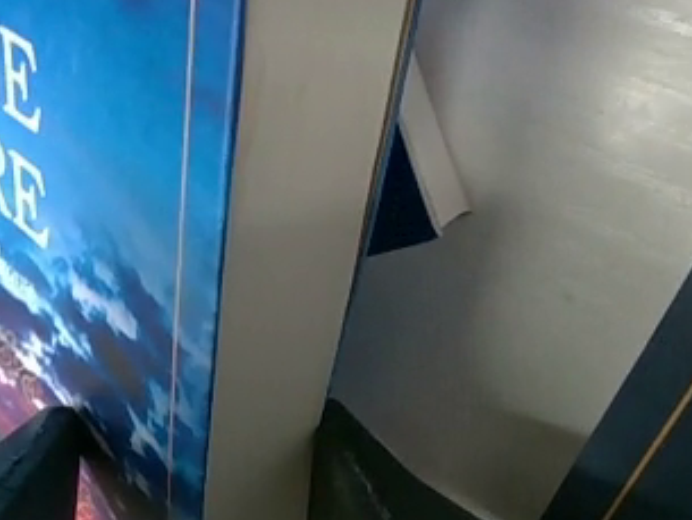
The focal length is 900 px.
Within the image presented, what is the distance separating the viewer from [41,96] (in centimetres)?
11.8

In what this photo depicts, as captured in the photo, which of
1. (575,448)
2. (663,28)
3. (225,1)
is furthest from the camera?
(575,448)

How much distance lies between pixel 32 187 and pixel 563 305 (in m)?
0.077

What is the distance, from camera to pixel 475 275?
0.442ft

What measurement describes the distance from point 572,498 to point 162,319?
0.191 ft

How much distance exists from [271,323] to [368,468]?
2.1cm

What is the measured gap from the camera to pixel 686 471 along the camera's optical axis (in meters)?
0.106

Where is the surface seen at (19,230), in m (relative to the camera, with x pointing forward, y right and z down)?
(0.133, -0.050, -0.005)

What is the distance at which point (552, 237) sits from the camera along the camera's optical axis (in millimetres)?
126

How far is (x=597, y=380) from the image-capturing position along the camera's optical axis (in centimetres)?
12.7

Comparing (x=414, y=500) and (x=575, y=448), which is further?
(x=575, y=448)

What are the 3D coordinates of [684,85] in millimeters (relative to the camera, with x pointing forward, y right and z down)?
(110, 38, -20)

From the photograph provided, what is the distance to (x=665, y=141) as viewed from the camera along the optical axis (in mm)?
113

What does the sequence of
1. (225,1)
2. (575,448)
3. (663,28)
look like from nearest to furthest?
1. (225,1)
2. (663,28)
3. (575,448)

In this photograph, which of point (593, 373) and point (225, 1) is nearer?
point (225, 1)

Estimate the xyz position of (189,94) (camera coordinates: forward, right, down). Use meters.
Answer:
(0.097, -0.017, -0.018)

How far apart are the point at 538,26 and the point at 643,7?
0.042 feet

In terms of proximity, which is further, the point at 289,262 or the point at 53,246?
the point at 53,246

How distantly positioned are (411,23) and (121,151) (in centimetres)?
3.7

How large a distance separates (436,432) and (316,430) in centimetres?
2.7

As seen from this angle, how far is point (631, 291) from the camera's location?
0.121 metres

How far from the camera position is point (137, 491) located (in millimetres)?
127

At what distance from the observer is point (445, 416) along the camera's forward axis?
145 millimetres
